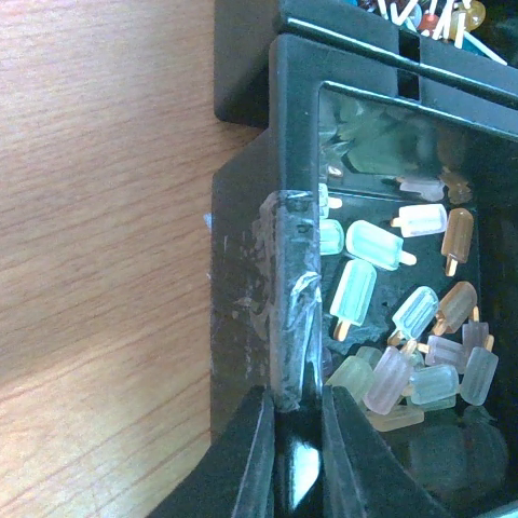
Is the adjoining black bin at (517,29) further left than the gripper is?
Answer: no
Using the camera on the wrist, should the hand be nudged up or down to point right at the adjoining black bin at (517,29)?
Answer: up
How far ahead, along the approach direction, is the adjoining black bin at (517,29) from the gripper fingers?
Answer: ~16.7 centimetres
